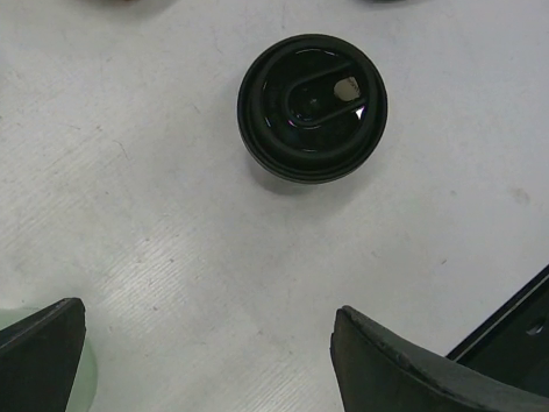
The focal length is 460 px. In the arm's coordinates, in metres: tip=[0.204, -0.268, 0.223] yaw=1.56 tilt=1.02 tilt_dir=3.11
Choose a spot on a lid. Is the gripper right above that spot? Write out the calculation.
Lid: at (313, 97)
Where the gripper would land: (205, 319)
Offset right in the picture: about 0.060 m
Offset up in the picture: about 0.126 m
Picture right, in the arm's axes = (cos(yaw), sin(yaw)) = (cos(1.56), sin(1.56)) = (0.011, 1.000)
Picture up, in the arm's axes = (-sin(yaw), cos(yaw)) = (-1.000, 0.011)
Move = offset right * picture right + offset up * picture up = 0.060 * (0.011, 1.000) + 0.126 * (-1.000, 0.011) = (-0.125, 0.061) m
Goal = tip + move = (0.204, -0.268) + (-0.125, 0.061) = (0.079, -0.207) m
Length of the move = sqrt((-0.125)^2 + 0.061^2) = 0.139 m
Lined up (within 0.02 m)? 0.139 >= 0.02, so no
